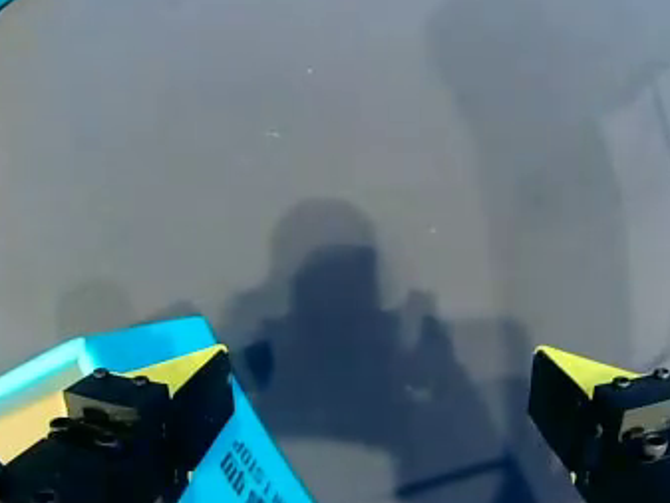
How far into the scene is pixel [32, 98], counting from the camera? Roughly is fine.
30 centimetres

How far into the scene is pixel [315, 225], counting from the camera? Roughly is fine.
29 centimetres

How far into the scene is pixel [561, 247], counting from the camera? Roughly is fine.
28 centimetres

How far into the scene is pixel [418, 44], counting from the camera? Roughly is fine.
29 centimetres

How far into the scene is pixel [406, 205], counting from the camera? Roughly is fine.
29 centimetres

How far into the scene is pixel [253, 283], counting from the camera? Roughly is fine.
28 centimetres

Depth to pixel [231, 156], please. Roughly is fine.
29 centimetres

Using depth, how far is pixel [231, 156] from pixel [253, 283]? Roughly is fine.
9 centimetres

